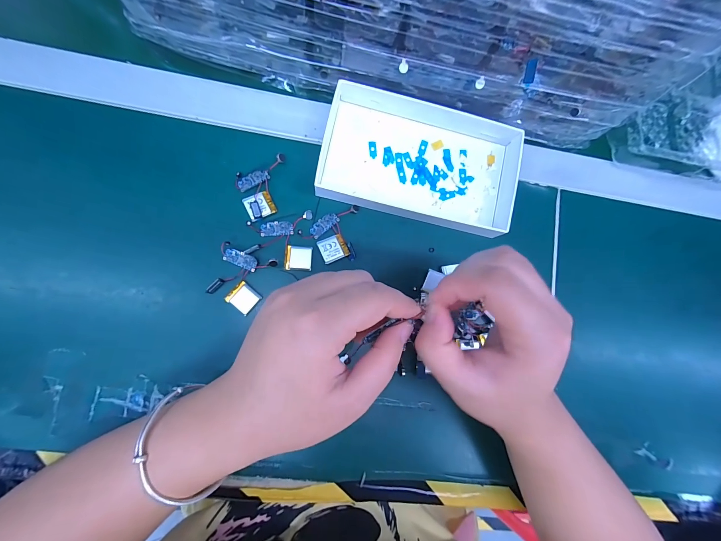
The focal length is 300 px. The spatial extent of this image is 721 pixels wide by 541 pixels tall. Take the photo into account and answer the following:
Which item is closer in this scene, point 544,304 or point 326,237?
point 544,304

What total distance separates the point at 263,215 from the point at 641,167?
375mm

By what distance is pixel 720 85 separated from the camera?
0.329 metres

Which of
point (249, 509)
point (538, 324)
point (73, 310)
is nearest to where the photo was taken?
point (538, 324)

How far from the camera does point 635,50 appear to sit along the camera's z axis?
21.6 cm

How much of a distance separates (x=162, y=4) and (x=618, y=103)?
37.9 centimetres

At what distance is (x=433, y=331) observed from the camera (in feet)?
0.556

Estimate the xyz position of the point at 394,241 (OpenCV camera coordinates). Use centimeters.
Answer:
(3.2, -2.7, 28.2)

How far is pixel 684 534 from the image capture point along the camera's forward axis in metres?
0.386

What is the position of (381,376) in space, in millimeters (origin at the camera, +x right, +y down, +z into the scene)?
(11, 56, 162)

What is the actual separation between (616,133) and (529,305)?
281 millimetres

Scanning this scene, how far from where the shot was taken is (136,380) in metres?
0.242

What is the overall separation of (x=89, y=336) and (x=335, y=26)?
31.0 centimetres

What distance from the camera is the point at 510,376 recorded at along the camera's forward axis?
0.157 meters

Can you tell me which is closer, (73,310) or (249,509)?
(73,310)

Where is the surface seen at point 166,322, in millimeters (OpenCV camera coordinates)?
(-159, 43, 249)

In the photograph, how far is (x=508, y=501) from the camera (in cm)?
26.6

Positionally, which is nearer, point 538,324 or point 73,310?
point 538,324

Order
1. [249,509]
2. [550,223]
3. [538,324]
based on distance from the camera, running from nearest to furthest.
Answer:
1. [538,324]
2. [249,509]
3. [550,223]

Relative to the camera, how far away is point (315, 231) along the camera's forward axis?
27.2 cm

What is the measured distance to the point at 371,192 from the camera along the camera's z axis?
28.1cm

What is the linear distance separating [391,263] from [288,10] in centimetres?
21.4

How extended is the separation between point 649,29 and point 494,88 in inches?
3.83
